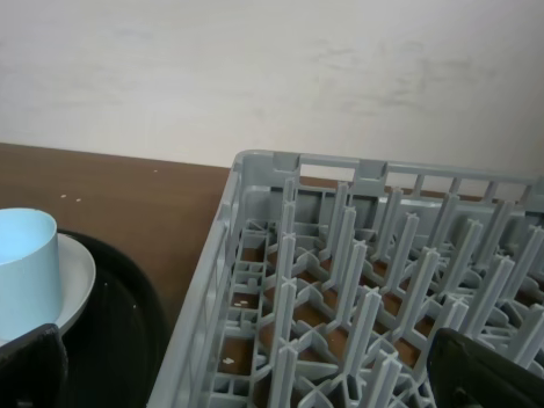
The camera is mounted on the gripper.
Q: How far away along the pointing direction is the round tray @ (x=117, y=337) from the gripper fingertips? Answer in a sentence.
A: The remaining forward travel before the fingers are even with the round tray @ (x=117, y=337) is 164 millimeters.
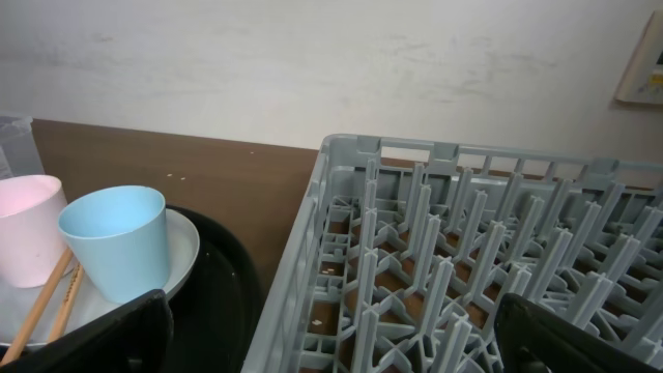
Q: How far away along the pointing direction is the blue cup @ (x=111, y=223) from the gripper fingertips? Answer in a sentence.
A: The remaining forward travel before the fingers are even with the blue cup @ (x=111, y=223) is 191 millimeters.
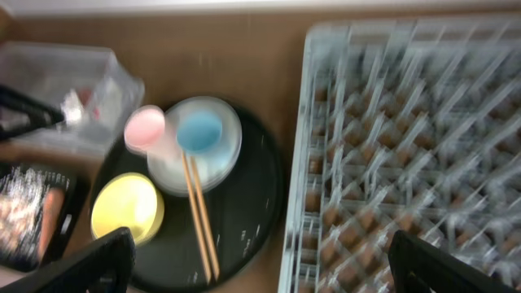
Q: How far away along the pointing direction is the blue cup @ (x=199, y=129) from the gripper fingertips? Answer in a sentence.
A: The remaining forward travel before the fingers are even with the blue cup @ (x=199, y=129) is 347 millimeters.
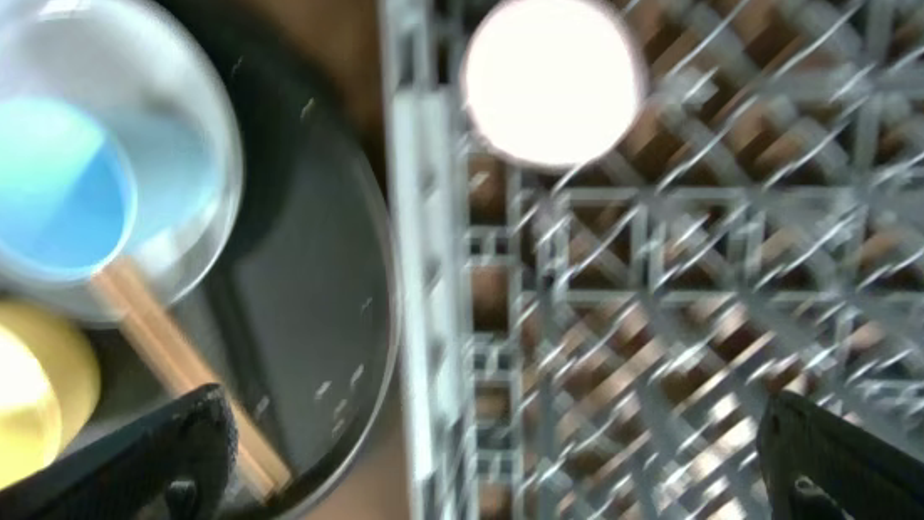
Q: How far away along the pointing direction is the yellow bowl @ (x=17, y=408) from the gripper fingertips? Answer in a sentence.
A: The remaining forward travel before the fingers are even with the yellow bowl @ (x=17, y=408) is 194 millimeters.
